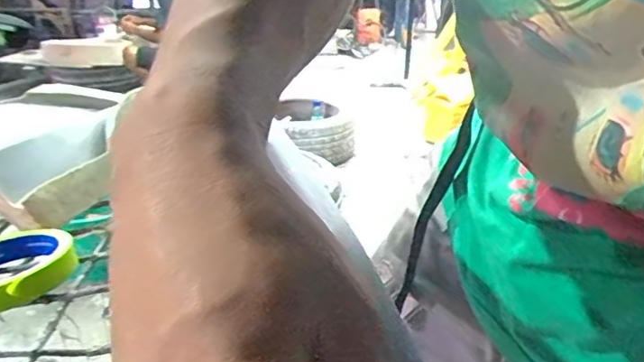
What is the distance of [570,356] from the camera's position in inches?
13.88

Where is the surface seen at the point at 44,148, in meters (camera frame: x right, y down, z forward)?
(-0.235, -0.027, 0.503)

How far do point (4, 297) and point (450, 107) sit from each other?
106.04 inches

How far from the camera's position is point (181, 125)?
0.18 m

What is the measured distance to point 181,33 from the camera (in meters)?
0.20

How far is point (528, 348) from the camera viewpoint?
0.38m

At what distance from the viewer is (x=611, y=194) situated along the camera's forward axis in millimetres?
252

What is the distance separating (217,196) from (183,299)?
0.098ft

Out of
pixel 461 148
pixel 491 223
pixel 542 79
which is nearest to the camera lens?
pixel 542 79

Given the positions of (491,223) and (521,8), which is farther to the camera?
(491,223)

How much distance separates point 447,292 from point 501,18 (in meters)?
0.28

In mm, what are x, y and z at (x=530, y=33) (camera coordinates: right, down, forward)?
(92, -65, 257)

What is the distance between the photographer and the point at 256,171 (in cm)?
17.2

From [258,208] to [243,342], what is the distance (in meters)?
0.04

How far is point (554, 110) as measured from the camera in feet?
0.95

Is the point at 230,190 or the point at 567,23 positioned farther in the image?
the point at 567,23

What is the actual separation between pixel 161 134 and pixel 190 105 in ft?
0.04

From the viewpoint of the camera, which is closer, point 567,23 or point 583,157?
point 567,23

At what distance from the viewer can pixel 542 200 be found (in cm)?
33.5

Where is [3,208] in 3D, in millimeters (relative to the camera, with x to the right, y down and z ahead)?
(-256, 22, 476)

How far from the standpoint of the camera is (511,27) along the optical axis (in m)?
0.27

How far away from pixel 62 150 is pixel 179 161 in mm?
390

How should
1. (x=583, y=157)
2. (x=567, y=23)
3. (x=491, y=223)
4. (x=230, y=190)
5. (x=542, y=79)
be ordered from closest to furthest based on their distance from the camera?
(x=230, y=190) → (x=567, y=23) → (x=583, y=157) → (x=542, y=79) → (x=491, y=223)
